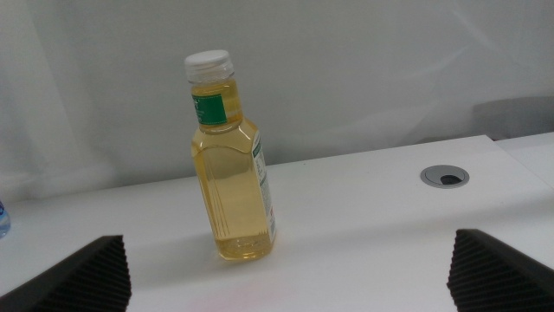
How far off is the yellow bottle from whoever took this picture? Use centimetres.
Approx. 33.7 cm
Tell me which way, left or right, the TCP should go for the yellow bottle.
Left
